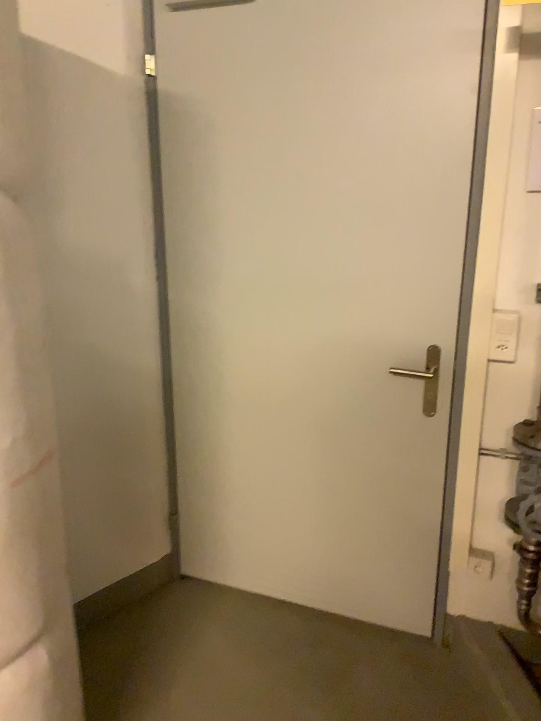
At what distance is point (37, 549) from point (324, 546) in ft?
3.83

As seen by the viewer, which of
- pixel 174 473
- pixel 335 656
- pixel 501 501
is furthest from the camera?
pixel 174 473

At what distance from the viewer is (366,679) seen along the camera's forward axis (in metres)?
1.94

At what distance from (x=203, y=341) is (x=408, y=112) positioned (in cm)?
99

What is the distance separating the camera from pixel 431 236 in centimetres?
175

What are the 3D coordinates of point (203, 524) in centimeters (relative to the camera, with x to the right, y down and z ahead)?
(-26, 66, 233)

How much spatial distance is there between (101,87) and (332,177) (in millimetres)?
756

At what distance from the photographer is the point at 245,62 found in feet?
5.95

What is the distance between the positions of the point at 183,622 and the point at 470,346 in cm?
142

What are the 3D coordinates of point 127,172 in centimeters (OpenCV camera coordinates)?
(-46, -59, 195)

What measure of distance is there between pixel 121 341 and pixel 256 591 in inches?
43.0

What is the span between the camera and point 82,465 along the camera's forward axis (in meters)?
2.03

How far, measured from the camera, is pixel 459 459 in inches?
73.4

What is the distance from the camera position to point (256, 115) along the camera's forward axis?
184 centimetres

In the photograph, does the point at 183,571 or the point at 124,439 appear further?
the point at 183,571

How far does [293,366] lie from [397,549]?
0.72 metres

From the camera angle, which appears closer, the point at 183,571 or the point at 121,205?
the point at 121,205

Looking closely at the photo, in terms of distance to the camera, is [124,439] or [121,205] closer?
[121,205]

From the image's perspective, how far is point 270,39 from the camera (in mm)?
1771

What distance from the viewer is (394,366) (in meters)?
1.89

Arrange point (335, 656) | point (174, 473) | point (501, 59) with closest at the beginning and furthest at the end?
1. point (501, 59)
2. point (335, 656)
3. point (174, 473)

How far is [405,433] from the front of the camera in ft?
6.33

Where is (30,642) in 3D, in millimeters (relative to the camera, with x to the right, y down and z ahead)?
(-500, 608, 1261)
